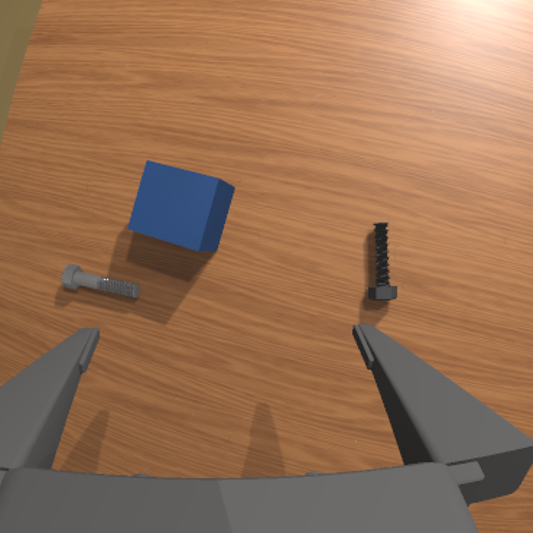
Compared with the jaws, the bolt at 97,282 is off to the left.
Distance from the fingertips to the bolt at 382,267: 14.3 cm.
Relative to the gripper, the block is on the left.
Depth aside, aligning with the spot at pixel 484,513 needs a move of 18.5 cm right and 18.0 cm down.
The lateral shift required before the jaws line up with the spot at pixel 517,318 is 18.9 cm right.
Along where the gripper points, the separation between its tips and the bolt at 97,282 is 14.5 cm.
